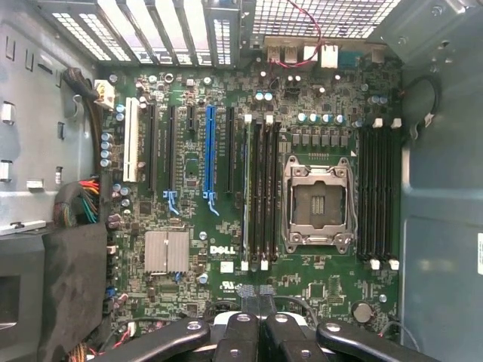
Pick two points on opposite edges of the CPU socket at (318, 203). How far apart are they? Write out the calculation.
Actual size ≈ 8.5 cm
Endpoints: (318, 165), (318, 244)
Apparent size = 244 − 165 = 79 px
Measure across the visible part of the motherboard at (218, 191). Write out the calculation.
Actual size ≈ 30.7 cm
Endpoints: (112, 190), (398, 194)
Apparent size = √((398 − 112)² + (194 − 190)²) = 286 px
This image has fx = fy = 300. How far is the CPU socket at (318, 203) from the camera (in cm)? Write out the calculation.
Distance from the camera = focal length × actual size / apparent size = 300 × 8.5 / 79 = 32.3 cm
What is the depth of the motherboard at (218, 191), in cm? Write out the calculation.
Distance from the camera = focal length × actual size / apparent size = 300 × 30.7 / 286 = 32.2 cm
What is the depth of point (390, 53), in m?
0.32
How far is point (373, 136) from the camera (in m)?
0.32
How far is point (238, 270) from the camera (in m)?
0.32
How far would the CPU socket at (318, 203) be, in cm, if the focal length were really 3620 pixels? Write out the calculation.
Distance from the camera = focal length × actual size / apparent size = 3620 × 8.5 / 79 = 389.5 cm
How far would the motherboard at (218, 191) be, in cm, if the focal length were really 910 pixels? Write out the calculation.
Distance from the camera = focal length × actual size / apparent size = 910 × 30.7 / 286 = 97.7 cm
